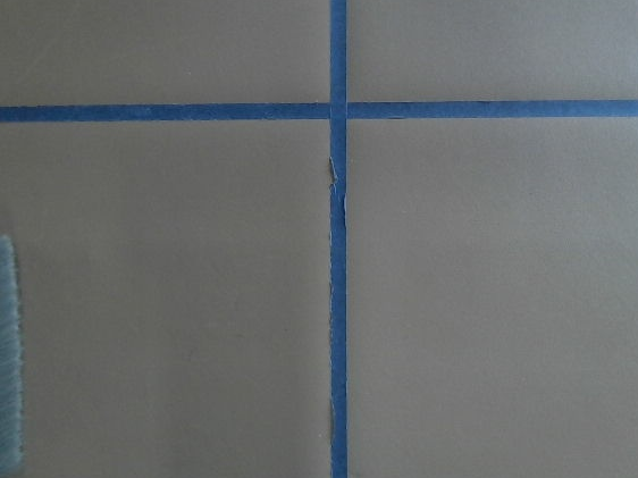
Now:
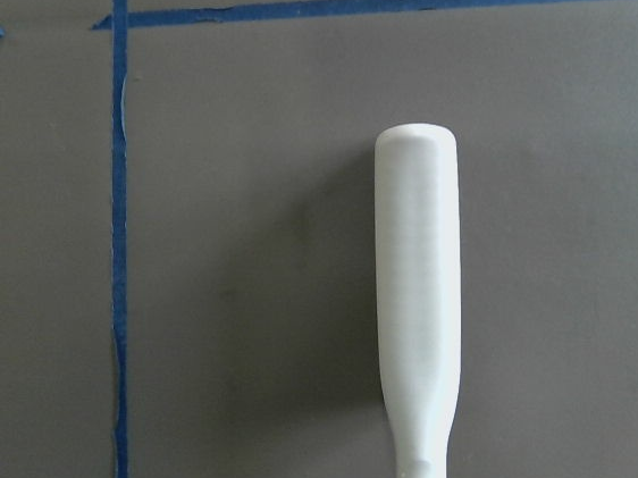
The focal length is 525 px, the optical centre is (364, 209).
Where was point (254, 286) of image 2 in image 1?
out of view
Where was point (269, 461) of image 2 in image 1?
out of view
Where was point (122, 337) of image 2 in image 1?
out of view
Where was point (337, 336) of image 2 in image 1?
out of view
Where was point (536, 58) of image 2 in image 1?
[96, 170]
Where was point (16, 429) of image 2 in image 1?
out of view
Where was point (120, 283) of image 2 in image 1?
out of view
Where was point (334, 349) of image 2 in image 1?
out of view
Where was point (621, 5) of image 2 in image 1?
[170, 125]
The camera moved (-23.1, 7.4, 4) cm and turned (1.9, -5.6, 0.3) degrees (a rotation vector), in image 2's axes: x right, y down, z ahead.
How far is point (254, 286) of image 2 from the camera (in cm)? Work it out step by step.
Same point in image 1: out of view, so can't triangulate
Depth by eye ≈ 32.0 cm
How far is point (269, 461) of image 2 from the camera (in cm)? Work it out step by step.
Same point in image 1: out of view, so can't triangulate
Depth by eye ≈ 31.9 cm
